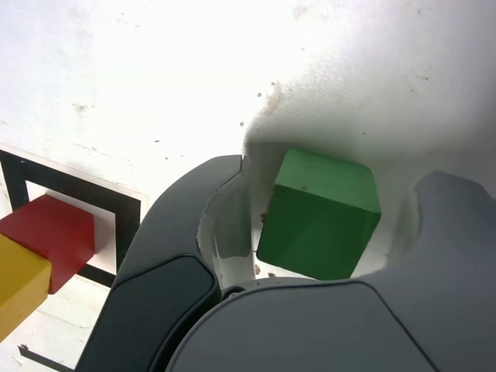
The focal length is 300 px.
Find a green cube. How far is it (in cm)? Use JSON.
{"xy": [322, 213], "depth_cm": 11.3}
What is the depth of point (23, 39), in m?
0.156
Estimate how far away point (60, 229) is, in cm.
18.9
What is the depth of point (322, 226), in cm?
11.5
